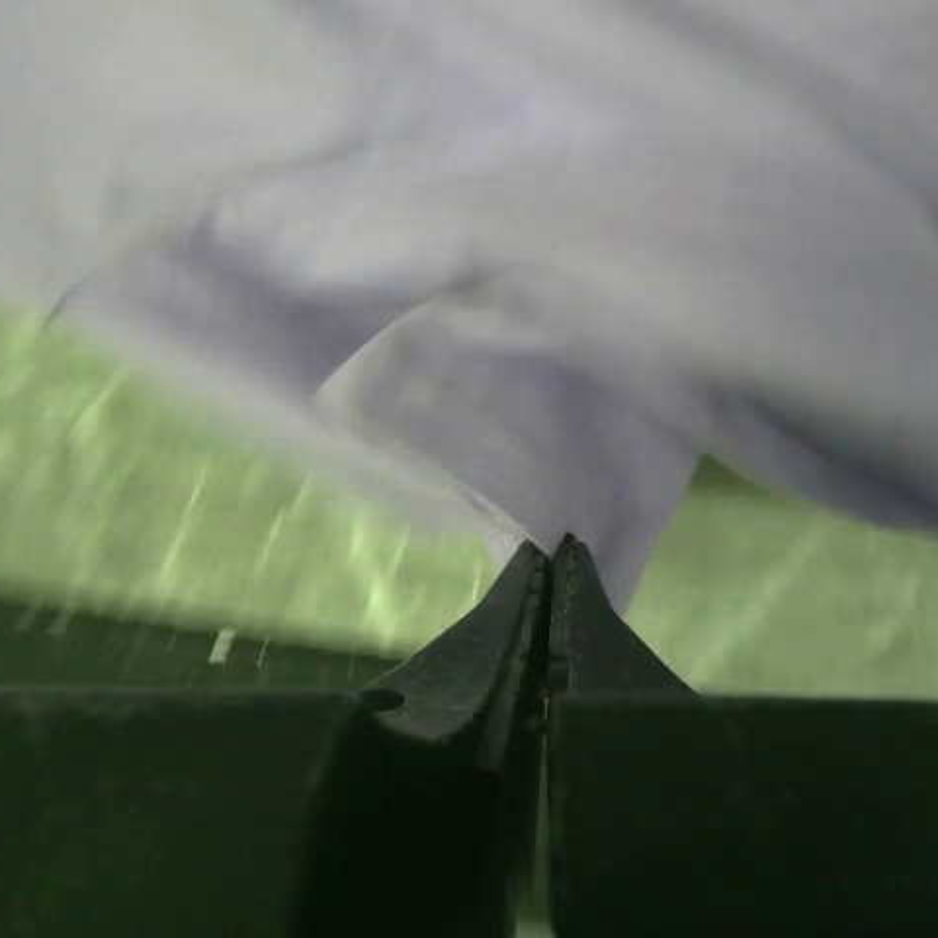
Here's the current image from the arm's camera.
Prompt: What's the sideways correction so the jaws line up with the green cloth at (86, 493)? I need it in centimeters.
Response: left 13.8cm

